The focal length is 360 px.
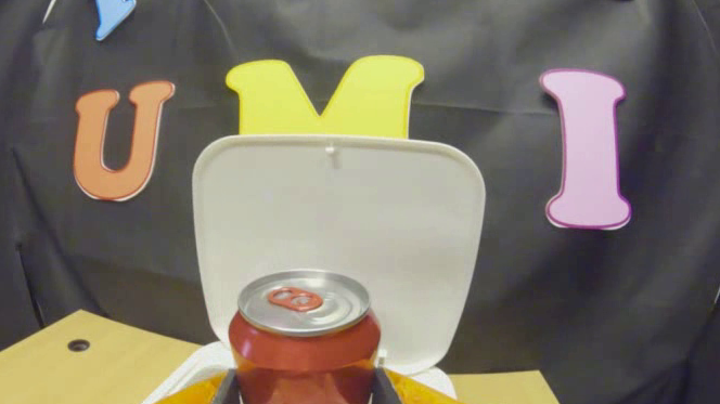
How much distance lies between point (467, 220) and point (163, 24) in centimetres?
81.0

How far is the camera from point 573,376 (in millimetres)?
553

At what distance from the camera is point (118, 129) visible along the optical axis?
24.86 inches

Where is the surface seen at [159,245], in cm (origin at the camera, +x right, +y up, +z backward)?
(-41.5, -9.9, -62.7)

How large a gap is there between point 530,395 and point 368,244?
0.61 metres

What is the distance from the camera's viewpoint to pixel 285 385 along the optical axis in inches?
4.10

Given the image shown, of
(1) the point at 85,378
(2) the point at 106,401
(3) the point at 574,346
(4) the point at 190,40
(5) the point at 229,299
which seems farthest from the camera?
(4) the point at 190,40

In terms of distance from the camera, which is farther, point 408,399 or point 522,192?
point 522,192

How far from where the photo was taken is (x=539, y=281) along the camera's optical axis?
53.7 cm

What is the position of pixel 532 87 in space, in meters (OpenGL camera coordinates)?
(0.305, 0.227, -0.513)

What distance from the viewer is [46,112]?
2.058 ft

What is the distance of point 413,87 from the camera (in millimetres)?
553

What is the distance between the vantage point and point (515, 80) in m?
0.52

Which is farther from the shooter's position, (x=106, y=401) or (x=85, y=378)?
(x=85, y=378)

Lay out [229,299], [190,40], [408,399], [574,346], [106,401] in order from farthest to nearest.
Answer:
[190,40]
[574,346]
[106,401]
[229,299]
[408,399]

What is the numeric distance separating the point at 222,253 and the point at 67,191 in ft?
2.52

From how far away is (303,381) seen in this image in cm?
10.4

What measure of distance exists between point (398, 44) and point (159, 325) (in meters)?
0.84

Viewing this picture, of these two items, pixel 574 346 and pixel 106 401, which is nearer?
pixel 106 401

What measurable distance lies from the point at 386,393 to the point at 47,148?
1029 millimetres

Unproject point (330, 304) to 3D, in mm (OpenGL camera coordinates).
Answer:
(-11, -44, -124)

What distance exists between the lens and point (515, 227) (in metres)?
0.53

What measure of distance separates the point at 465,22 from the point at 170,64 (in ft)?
1.99
